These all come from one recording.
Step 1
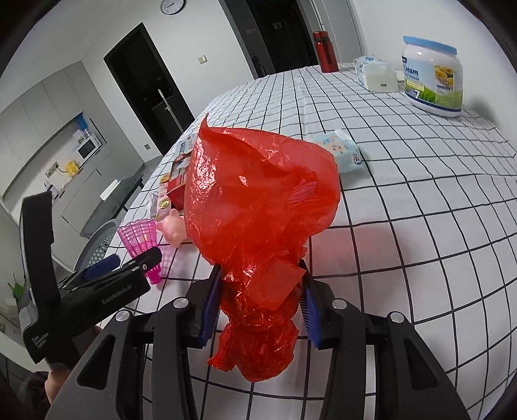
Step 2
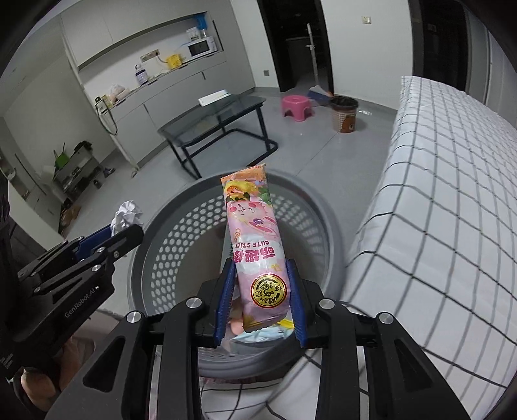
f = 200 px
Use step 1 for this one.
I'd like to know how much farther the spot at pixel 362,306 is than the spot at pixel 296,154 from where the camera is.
roughly 25 mm
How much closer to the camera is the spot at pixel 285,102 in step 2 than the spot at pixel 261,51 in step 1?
682 mm
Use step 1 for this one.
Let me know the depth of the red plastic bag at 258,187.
roughly 89 mm
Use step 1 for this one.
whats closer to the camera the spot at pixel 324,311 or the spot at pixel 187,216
the spot at pixel 324,311
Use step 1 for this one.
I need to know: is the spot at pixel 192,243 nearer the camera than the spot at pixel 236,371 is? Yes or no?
no
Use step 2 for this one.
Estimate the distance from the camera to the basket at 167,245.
roughly 290 mm
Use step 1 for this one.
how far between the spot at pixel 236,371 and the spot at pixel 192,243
roughly 148 mm
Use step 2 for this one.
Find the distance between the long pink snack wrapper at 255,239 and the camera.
roughly 125 mm
